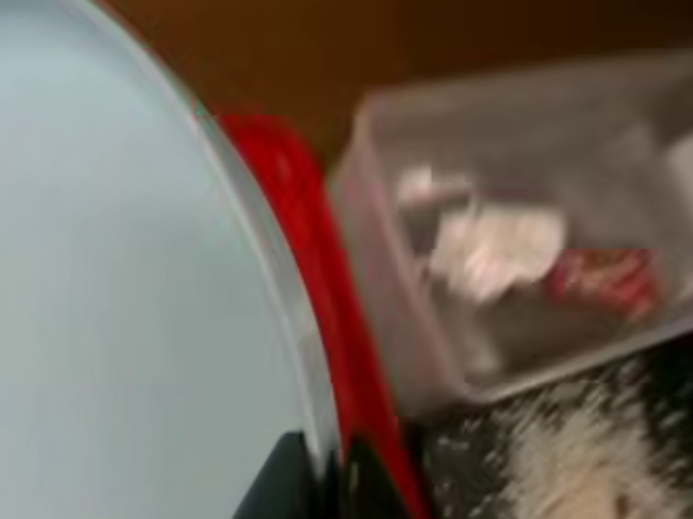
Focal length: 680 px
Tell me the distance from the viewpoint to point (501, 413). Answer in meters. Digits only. 0.447
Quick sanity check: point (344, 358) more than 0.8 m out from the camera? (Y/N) N
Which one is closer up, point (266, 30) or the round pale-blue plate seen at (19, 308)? round pale-blue plate seen at (19, 308)
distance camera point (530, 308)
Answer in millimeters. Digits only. 475
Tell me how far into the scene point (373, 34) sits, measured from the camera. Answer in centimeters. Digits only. 52.6
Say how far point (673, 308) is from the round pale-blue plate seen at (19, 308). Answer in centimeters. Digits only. 46.5
